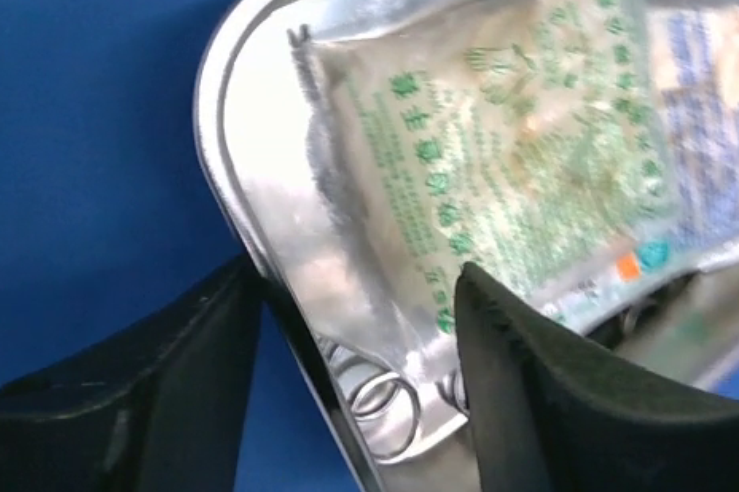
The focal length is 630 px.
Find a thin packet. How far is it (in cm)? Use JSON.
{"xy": [496, 121], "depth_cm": 15.2}
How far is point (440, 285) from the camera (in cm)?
15.3
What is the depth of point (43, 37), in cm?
13.5
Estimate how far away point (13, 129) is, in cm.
13.5
